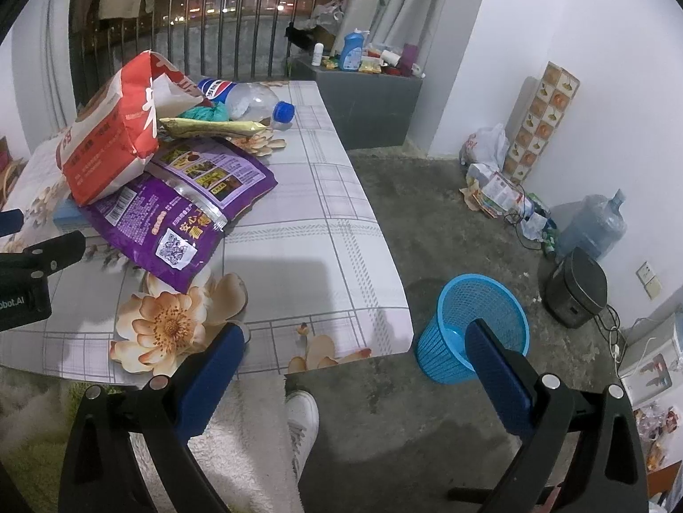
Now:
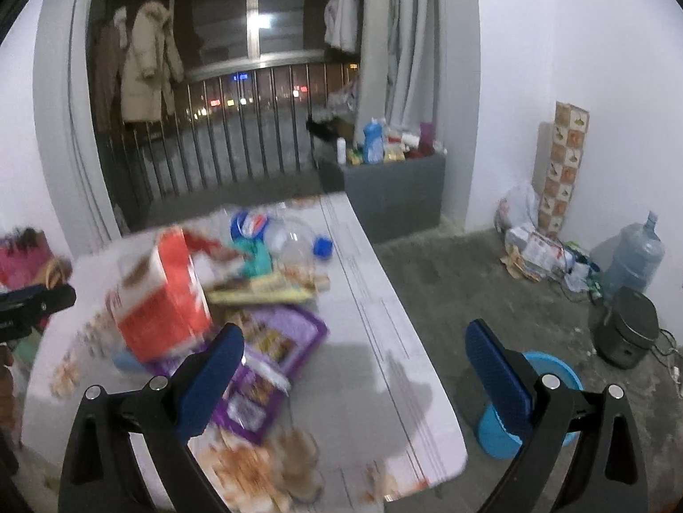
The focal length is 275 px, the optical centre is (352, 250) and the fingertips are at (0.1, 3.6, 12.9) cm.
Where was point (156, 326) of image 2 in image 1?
[101, 157]
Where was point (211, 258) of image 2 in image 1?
[171, 83]
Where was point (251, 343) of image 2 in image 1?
[194, 176]
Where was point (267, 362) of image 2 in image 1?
[206, 196]
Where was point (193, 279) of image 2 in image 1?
[148, 99]
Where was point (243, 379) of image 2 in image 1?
[177, 212]
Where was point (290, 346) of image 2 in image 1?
[233, 183]
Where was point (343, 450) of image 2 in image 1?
[276, 301]
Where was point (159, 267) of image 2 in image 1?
[117, 87]
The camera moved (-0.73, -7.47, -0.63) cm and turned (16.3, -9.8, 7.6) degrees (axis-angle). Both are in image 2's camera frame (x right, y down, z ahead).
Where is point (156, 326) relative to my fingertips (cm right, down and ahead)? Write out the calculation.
Match in image 1: (101, 157)
Lens distortion: too large to triangulate
Depth ≈ 20.1 cm
Right of the camera ≈ -18.3 cm
Down from the camera ≈ 7.1 cm
From the fingertips = (right, down, depth) - fingertips = (-18.3, 7.1, 20.1) - (0.1, 3.6, 12.9) = (-18.4, 3.5, 7.2) cm
Is that point where the fingertips would close? no
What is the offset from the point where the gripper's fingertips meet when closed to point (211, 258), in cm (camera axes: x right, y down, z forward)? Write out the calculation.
Match in image 1: (171, 83)
Lens distortion: too large to triangulate
Depth ≈ 21.9 cm
Right of the camera ≈ -12.4 cm
Down from the camera ≈ 0.7 cm
From the fingertips = (right, down, depth) - fingertips = (-12.4, 0.7, 21.9) - (0.1, 3.6, 12.9) = (-12.5, -2.9, 9.0) cm
Is that point where the fingertips would close? no
